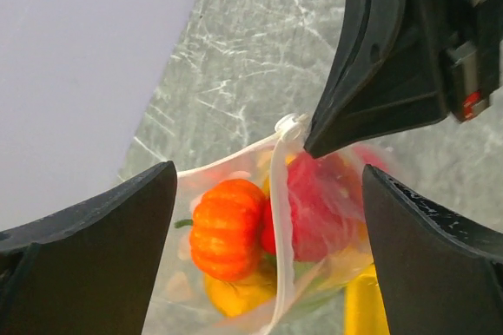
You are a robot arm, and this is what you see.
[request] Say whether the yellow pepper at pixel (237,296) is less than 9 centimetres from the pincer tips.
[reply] No.
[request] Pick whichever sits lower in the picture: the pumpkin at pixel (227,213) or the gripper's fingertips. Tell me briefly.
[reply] The pumpkin at pixel (227,213) is lower in the picture.
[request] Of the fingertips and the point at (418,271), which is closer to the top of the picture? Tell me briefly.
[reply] The fingertips are nearer the top of the picture than the point at (418,271).
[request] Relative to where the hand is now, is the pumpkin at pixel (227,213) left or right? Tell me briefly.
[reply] Looks like left.
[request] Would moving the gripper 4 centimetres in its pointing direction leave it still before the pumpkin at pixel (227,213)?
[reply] Yes.
